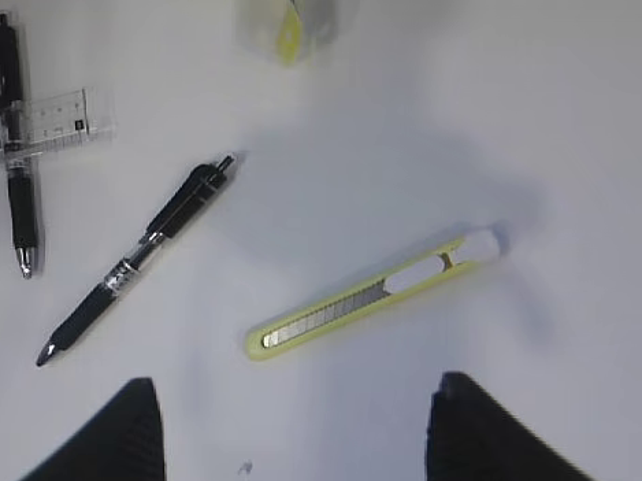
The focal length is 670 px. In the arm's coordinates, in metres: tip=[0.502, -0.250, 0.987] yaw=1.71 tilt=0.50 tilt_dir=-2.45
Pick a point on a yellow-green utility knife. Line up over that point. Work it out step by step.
Yellow-green utility knife: pixel (460, 255)
Spot straight below the gripper: (399, 306)
Gap right in the image ≈ 0.028 m
Gap up in the image ≈ 0.023 m
Image right, in the arm's axes = (cos(yaw), sin(yaw)) = (cos(1.71), sin(1.71)) = (-0.139, 0.990)
Image up, in the arm's axes = (-sin(yaw), cos(yaw)) = (-0.990, -0.139)
Move = gap right × image right + gap up × image up = 0.028 × (-0.139, 0.990) + 0.023 × (-0.990, -0.139) = (-0.027, 0.025) m
Goal = tip + move = (0.502, -0.250) + (-0.027, 0.025) = (0.475, -0.225) m
Distance to move = √((-0.027)² + 0.025²) = 0.037 m
Lined up to begin with (within 0.02 m)? 0.037 ≥ 0.02, so no
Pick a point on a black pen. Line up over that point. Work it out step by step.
Black pen: pixel (3, 56)
Spot straight below the gripper: (399, 306)
Gap right in the image ≈ -0.216 m
Gap up in the image ≈ 0.132 m
Image right, in the arm's axes = (cos(yaw), sin(yaw)) = (cos(1.71), sin(1.71)) = (-0.139, 0.990)
Image up, in the arm's axes = (-sin(yaw), cos(yaw)) = (-0.990, -0.139)
Move = gap right × image right + gap up × image up = -0.216 × (-0.139, 0.990) + 0.132 × (-0.990, -0.139) = (-0.101, -0.232) m
Goal = tip + move = (0.502, -0.250) + (-0.101, -0.232) = (0.401, -0.482) m
Distance to move = √((-0.101)² + (-0.232)²) = 0.253 m
Lined up to begin with (within 0.02 m)? 0.253 ≥ 0.02, so no
